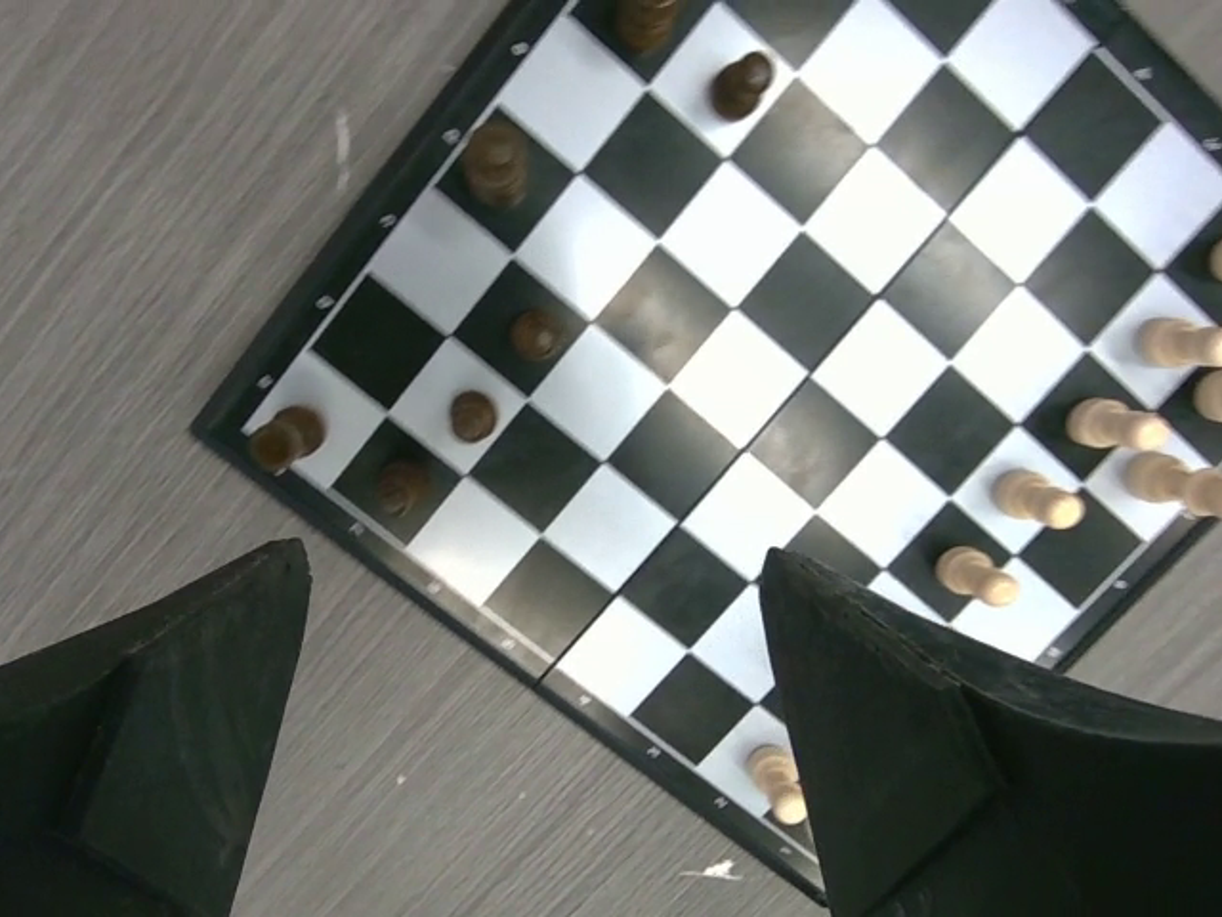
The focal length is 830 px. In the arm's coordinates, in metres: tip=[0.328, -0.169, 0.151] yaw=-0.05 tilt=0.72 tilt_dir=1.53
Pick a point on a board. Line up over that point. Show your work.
Board: at (846, 277)
Going straight down, the gripper lands at: (538, 460)
Offset right in the image ≈ 0.096 m
Offset up in the image ≈ 0.058 m
Image right, in the arm's axes = (cos(yaw), sin(yaw)) = (cos(-0.05), sin(-0.05)) = (0.999, -0.050)
Image up, in the arm's axes = (-sin(yaw), cos(yaw)) = (0.050, 0.999)
Move = offset right × image right + offset up × image up = 0.096 × (0.999, -0.050) + 0.058 × (0.050, 0.999) = (0.099, 0.053) m
Goal = tip + move = (0.328, -0.169) + (0.099, 0.053) = (0.427, -0.116) m
Distance to move = √(0.099² + 0.053²) = 0.112 m
Lined up already (within 0.02 m)? 0.112 ≥ 0.02, so no
